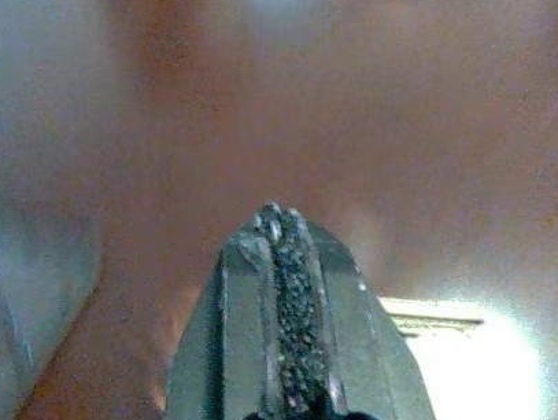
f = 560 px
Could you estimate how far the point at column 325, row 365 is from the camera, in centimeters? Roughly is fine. 8 cm
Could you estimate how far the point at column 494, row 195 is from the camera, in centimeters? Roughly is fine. 24 cm
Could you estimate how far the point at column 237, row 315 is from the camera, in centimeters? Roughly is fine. 8 cm
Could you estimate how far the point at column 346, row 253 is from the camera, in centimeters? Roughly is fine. 10 cm
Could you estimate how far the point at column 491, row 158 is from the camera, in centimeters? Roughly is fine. 26 cm
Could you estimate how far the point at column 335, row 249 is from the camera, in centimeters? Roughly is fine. 10 cm
